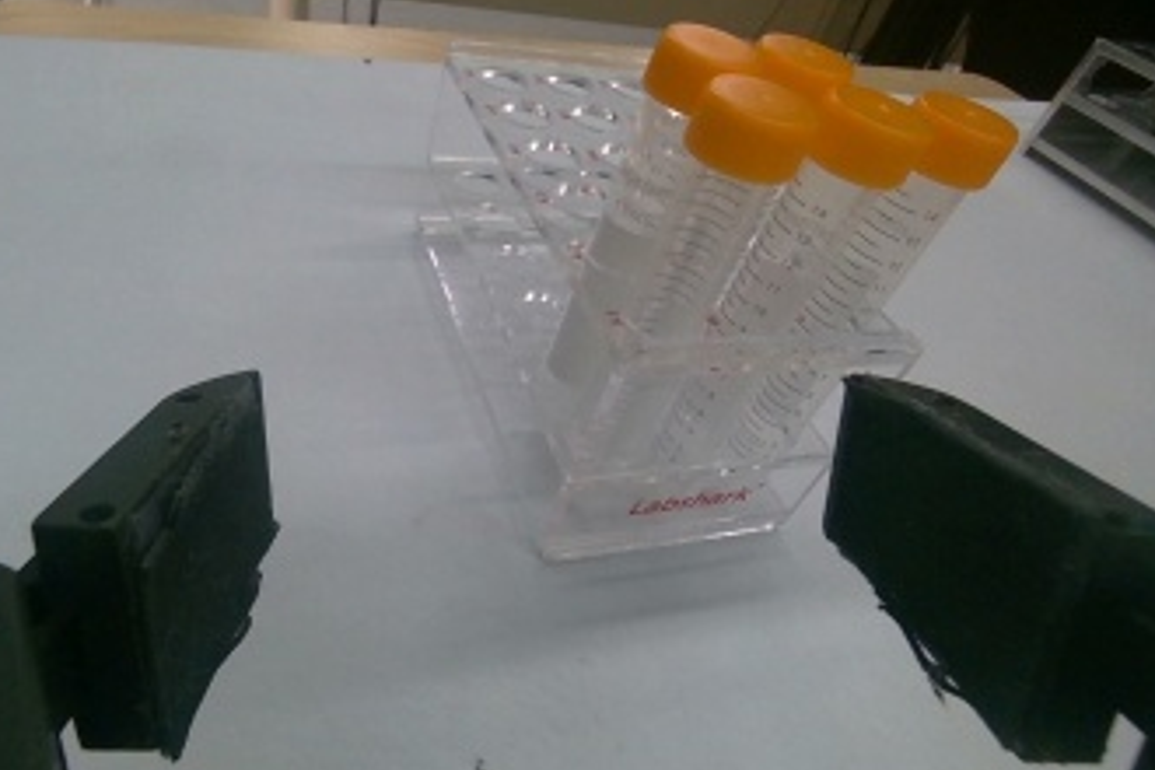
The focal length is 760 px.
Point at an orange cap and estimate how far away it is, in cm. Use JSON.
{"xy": [754, 127], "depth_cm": 12.7}
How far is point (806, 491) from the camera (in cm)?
23.6
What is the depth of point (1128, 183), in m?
0.446
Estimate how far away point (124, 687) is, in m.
0.066
